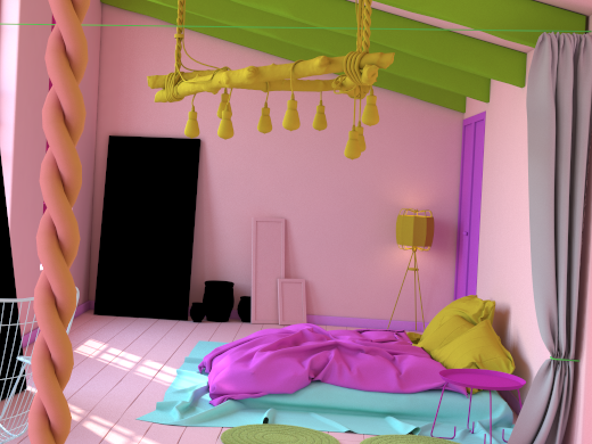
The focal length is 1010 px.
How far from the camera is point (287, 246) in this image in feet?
40.9

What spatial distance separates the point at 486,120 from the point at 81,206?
4.77 meters

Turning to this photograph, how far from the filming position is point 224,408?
7625 mm

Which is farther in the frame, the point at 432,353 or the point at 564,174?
the point at 432,353

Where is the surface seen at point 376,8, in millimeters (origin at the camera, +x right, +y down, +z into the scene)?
(679, -1817, 8637)

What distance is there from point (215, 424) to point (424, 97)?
608 cm

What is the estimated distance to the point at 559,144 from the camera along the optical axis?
21.1 ft

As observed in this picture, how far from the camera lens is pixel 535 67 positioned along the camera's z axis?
21.2 ft

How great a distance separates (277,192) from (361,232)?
3.71ft

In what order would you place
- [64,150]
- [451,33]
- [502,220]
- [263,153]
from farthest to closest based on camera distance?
[263,153]
[502,220]
[451,33]
[64,150]

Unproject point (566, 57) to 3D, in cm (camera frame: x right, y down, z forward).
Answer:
(166, -102, 639)

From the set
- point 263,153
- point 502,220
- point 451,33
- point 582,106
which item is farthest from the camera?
point 263,153

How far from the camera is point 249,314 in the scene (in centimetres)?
1224

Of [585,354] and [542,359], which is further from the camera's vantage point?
[542,359]

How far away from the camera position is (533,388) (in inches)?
262

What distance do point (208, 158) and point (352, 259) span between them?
7.03ft

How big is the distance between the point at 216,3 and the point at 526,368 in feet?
16.1

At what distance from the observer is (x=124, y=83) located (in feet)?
40.8

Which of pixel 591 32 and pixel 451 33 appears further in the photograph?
pixel 451 33

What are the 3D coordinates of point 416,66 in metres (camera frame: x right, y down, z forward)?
(1.22, -1.60, 10.47)

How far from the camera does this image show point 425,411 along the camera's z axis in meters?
7.87

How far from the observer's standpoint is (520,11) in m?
6.64

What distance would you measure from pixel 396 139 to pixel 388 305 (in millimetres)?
2018
